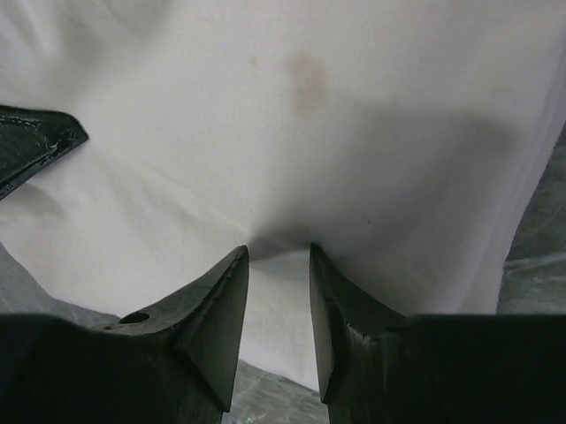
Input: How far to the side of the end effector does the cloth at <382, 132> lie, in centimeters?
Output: 3.4 to the right
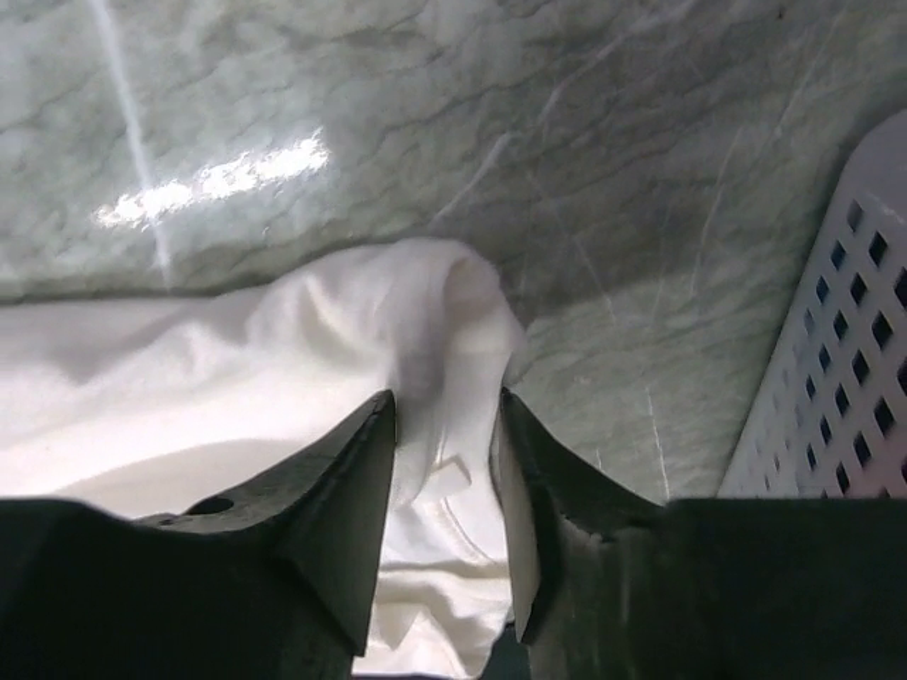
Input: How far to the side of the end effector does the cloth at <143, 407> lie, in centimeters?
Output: 9.1 to the left
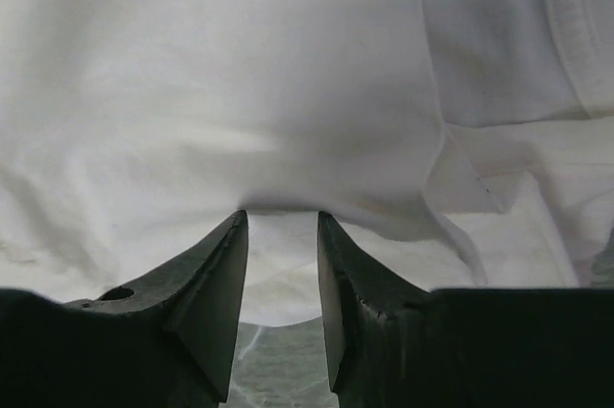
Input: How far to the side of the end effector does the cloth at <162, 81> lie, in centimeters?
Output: 3.9 to the left
